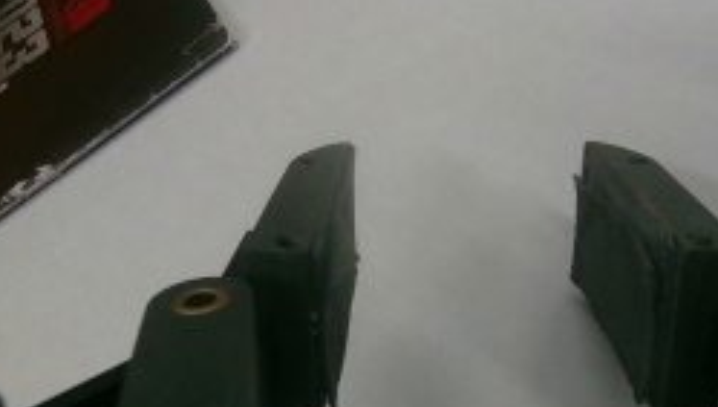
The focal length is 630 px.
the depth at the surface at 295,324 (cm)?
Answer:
Roughly 7.3cm
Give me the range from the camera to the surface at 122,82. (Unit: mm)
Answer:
Roughly 204mm
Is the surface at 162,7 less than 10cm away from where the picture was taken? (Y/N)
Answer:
N
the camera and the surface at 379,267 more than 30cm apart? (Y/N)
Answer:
N
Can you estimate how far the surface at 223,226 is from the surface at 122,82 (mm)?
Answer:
Roughly 77mm
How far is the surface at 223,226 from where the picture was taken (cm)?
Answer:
Roughly 15.7cm
